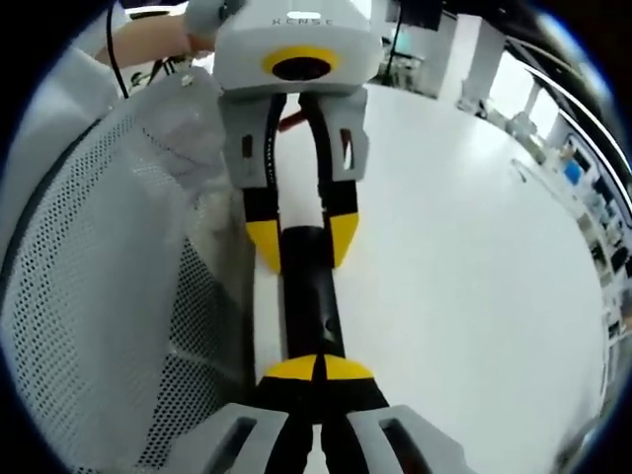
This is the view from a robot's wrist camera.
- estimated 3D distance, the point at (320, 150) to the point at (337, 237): 6.4cm
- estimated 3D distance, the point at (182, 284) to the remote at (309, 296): 11.2cm
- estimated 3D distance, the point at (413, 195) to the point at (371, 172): 6.0cm
